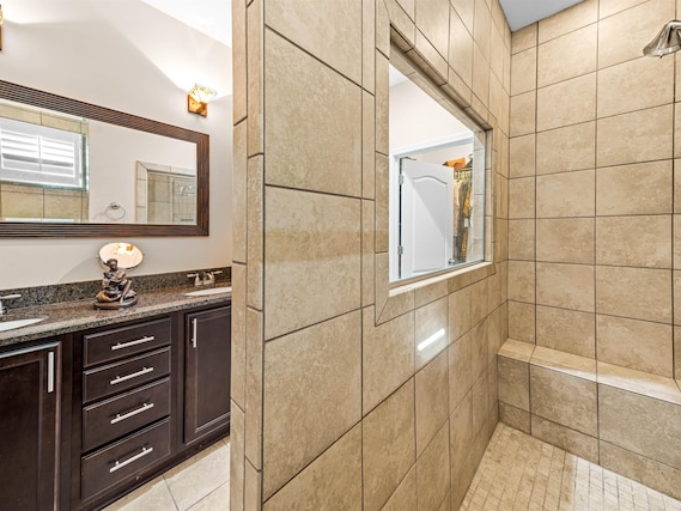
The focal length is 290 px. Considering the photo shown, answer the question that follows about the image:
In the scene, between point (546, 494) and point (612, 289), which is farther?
point (612, 289)

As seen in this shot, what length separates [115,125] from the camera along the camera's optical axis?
1857 mm

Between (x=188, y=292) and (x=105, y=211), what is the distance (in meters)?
0.69

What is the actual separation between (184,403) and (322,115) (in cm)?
180

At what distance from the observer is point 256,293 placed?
558 mm

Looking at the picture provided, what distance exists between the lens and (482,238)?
1871mm

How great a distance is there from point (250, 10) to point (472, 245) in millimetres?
1746

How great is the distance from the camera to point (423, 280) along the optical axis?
1.21 meters

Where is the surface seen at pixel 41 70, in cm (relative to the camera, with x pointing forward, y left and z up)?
(161, 159, 99)

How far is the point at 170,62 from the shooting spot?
2091mm

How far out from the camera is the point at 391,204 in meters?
1.91

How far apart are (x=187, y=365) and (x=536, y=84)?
2955 millimetres

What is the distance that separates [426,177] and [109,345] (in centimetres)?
232

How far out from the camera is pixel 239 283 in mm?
608

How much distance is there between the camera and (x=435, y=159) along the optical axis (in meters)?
2.51

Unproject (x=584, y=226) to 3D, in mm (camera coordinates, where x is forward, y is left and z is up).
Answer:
(1840, -1600, 188)

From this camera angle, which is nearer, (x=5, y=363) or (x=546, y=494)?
(x=5, y=363)

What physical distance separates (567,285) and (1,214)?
329 centimetres

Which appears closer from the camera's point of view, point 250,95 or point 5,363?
point 250,95

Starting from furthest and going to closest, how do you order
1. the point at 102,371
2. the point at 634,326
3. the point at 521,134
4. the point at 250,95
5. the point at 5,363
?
the point at 521,134
the point at 634,326
the point at 102,371
the point at 5,363
the point at 250,95

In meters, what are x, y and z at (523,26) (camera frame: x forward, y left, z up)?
(2.06, -1.34, 1.66)

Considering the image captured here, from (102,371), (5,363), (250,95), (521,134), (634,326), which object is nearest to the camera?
(250,95)

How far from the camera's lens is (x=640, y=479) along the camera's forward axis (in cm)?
150
